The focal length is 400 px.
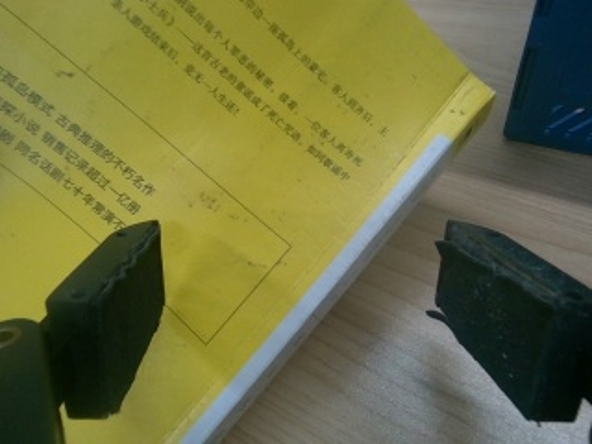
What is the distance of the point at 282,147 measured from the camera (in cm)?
11.9

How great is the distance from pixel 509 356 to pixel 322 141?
74 millimetres

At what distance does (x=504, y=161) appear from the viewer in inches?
6.42

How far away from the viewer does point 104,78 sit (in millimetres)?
108

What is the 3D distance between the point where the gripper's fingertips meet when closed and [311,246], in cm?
0.7

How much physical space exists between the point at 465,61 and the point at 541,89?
0.067 m

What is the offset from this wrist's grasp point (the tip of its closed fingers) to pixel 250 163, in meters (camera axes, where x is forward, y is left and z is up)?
(0.005, 0.014, 0.024)

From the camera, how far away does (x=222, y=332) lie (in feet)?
0.373

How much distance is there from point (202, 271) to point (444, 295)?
6.4cm

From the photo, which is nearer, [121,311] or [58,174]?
[121,311]

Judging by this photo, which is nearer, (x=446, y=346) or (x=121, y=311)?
(x=121, y=311)

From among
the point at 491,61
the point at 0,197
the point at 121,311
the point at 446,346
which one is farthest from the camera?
the point at 491,61

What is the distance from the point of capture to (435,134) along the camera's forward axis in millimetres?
122

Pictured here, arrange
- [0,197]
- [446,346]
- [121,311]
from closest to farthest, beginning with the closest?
[121,311]
[0,197]
[446,346]

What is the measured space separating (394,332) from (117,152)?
0.332 ft

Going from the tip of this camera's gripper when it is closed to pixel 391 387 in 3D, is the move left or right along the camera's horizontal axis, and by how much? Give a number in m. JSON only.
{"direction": "right", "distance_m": 0.028}

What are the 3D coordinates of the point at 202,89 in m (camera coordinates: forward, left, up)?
(0.114, 0.027, 0.038)

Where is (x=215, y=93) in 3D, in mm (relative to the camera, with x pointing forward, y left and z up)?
(115, 23, 37)

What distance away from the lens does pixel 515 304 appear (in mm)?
70

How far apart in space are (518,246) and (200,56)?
0.306 feet

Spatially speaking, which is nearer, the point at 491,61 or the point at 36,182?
the point at 36,182

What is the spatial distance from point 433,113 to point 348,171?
1.16 inches

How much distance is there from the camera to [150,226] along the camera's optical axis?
0.082 m

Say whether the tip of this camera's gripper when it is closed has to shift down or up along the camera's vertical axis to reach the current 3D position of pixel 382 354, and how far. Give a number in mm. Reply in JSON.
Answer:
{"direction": "down", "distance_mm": 35}

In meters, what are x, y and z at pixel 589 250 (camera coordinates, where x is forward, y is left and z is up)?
(0.135, -0.093, -0.009)

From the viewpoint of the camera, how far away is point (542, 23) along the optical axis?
5.11 inches

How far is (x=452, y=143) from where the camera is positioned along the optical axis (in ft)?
0.387
